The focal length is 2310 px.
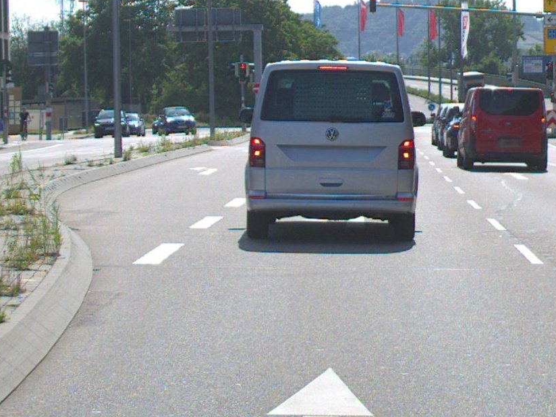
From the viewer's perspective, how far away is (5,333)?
13362 mm

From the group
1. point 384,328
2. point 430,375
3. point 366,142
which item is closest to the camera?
point 430,375

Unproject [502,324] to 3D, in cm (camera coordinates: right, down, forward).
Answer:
(153, 79, 1578)

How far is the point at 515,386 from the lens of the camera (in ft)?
40.1

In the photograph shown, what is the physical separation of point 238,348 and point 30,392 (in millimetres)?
2511

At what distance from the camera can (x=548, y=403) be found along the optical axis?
11.6 meters

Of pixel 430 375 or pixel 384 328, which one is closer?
pixel 430 375

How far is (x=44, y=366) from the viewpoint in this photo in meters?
12.7

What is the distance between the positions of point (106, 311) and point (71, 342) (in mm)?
2548

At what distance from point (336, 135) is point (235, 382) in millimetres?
11702

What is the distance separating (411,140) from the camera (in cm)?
2405

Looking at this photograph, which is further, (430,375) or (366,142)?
(366,142)

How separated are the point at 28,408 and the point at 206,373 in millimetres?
1709

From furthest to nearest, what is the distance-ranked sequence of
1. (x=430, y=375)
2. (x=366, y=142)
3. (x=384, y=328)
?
(x=366, y=142) > (x=384, y=328) > (x=430, y=375)

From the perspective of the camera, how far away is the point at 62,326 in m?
14.3

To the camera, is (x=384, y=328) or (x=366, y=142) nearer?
(x=384, y=328)

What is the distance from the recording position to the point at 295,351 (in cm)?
1414

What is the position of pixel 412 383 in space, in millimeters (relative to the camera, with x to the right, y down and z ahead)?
(726, 939, 12489)

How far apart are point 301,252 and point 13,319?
9046 millimetres

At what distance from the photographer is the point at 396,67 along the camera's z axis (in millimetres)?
24113

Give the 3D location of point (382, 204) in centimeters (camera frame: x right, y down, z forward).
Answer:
(108, -5, 2394)

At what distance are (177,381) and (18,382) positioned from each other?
103 centimetres

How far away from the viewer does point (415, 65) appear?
24317mm
